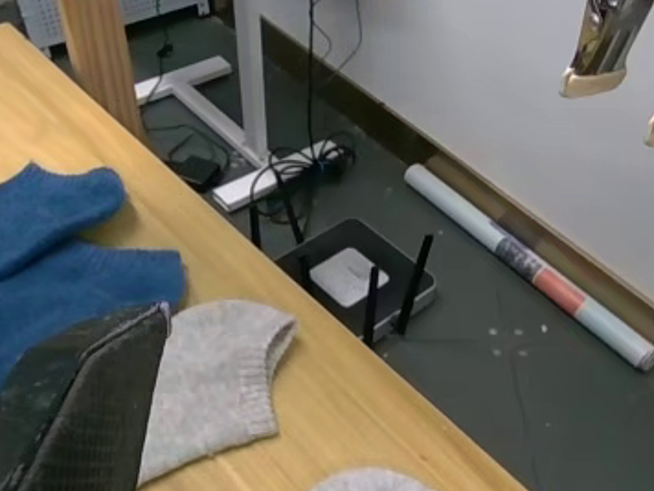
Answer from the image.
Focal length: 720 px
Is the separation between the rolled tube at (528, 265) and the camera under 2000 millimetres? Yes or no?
Yes.
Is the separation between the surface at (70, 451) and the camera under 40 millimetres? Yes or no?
No.
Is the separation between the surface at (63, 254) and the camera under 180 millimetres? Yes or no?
No.
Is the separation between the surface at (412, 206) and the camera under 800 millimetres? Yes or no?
No.
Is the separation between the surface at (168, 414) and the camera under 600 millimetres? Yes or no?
Yes.
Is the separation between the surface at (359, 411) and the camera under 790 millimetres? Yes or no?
Yes.
